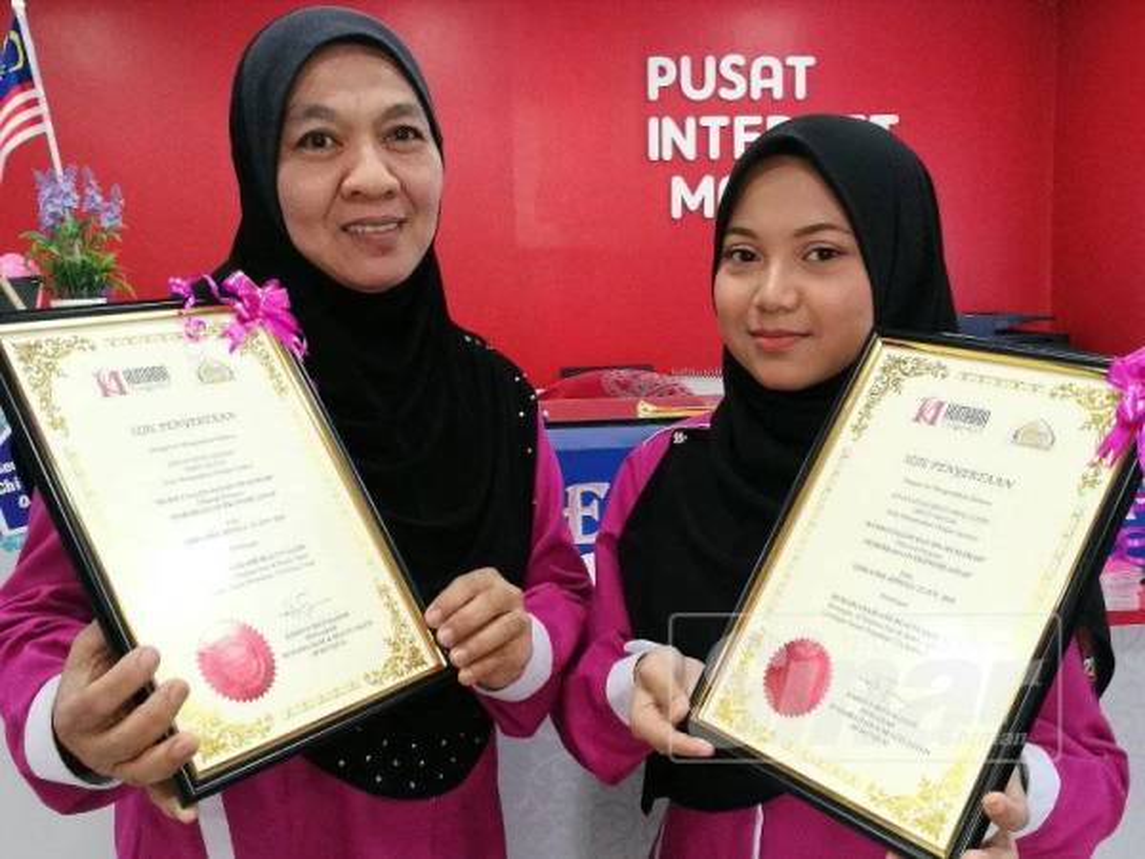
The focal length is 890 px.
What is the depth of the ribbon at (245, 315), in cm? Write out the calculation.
Edges: (170, 280), (305, 354)
True size ≈ 11.5 cm
Size in the image = √((305 - 170)² + (354 - 280)²) = 154 px
Distance = focal length · true size / size in the image = 890 · 11.5 / 154 = 66.5 cm
